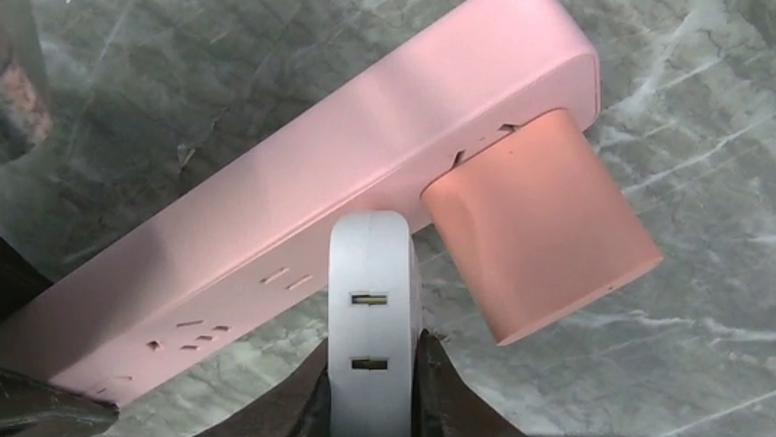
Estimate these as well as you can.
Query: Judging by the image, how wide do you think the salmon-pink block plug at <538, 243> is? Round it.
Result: 0.04 m
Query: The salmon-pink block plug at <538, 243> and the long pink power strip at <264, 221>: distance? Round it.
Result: 0.06 m
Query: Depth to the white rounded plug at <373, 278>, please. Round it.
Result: 0.11 m
